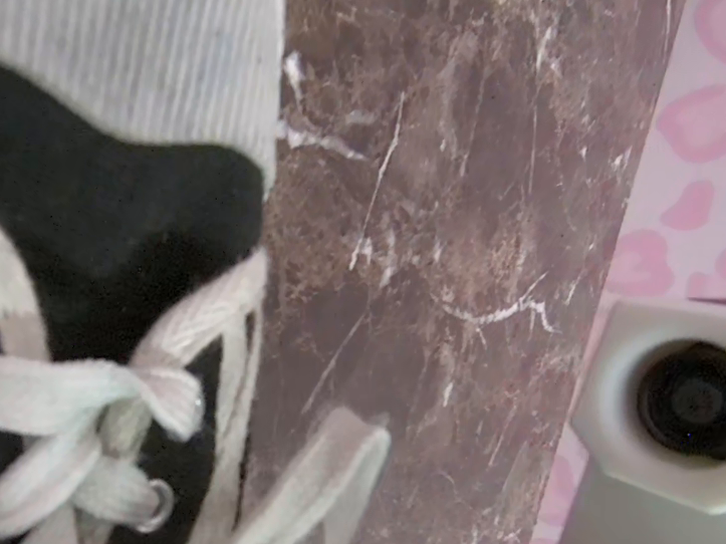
Question: Give me the depth of pixel (447, 305).
Answer: 31.9cm

Question: Give me the depth of pixel (382, 421).
Answer: 28.0cm

Question: Give me the depth of pixel (8, 116).
Answer: 7.3cm

Question: Give me the depth of pixel (551, 339).
Answer: 49.9cm

Question: Give me the depth of pixel (723, 220).
Answer: 65.2cm

Question: Give me the depth of pixel (33, 196).
Answer: 7.7cm

Question: Work out how far pixel (154, 371) is from the camera's viewpoint.
Answer: 8.9cm

